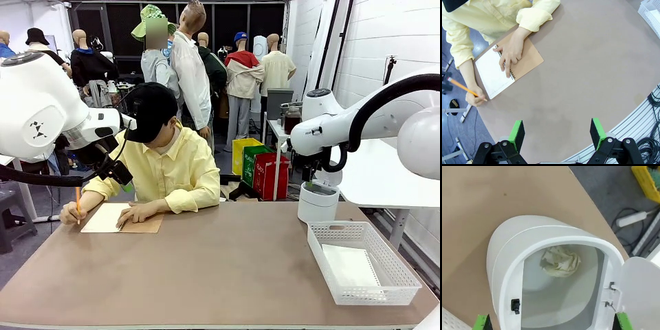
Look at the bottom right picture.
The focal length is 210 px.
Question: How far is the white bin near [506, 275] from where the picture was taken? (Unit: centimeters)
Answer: 17.0

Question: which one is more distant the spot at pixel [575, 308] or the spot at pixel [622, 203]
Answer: spot at pixel [622, 203]

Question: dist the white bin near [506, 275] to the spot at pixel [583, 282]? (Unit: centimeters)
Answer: 15.0

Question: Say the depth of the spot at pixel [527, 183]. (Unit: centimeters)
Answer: 29.0

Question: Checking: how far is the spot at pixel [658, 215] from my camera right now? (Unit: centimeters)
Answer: 152.3

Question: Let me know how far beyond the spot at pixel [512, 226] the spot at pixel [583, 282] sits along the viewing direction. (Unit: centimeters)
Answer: 4.8

